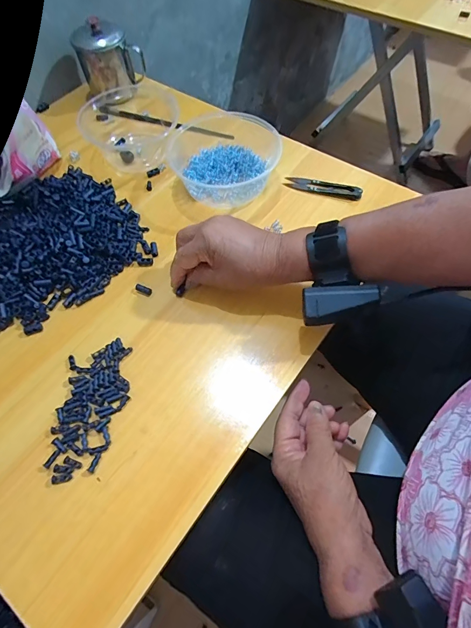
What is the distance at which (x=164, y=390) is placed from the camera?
0.35m

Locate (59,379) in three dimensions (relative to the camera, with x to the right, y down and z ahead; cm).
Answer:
(-18.1, 6.8, 36.0)

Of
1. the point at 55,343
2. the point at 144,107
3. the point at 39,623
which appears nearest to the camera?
the point at 39,623

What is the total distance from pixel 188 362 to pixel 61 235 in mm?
218

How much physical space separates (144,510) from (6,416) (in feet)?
0.55

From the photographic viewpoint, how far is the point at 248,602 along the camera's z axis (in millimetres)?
283

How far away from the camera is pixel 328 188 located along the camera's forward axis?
1.540ft

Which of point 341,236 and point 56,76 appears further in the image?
point 56,76

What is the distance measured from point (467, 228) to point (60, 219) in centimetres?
42.6

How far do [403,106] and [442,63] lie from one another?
0.49m

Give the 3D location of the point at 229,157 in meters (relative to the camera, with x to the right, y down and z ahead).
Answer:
(-0.008, -0.218, 0.488)

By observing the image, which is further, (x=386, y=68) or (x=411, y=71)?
(x=411, y=71)

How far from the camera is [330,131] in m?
1.18

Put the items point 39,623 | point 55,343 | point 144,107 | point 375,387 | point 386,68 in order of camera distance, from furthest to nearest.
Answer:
point 386,68, point 144,107, point 375,387, point 55,343, point 39,623

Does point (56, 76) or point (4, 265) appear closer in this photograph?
point (4, 265)

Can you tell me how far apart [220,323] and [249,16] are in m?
0.87

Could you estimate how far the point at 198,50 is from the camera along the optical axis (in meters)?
0.79

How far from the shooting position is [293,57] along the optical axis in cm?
106.1

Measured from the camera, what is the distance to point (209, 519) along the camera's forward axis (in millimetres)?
309

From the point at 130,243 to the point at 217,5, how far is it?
680 millimetres

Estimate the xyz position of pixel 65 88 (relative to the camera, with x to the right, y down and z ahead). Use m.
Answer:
(-0.286, -0.380, 0.591)

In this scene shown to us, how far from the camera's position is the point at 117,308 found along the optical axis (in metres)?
0.40

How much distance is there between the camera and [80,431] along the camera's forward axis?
0.33 m
